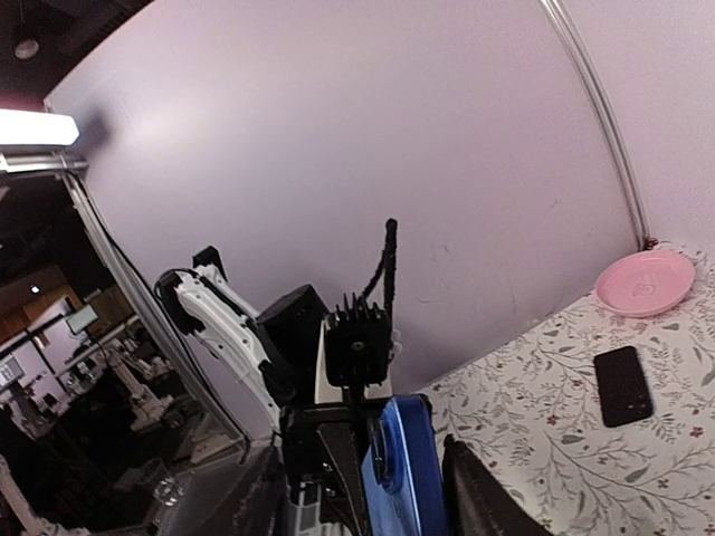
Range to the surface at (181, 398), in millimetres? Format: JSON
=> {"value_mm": 1263}
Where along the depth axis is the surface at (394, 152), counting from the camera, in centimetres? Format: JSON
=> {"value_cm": 66.1}
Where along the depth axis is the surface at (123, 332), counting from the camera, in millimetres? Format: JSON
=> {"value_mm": 856}
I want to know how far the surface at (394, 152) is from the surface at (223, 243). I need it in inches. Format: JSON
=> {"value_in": 14.1}
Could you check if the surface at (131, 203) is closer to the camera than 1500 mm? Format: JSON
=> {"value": true}
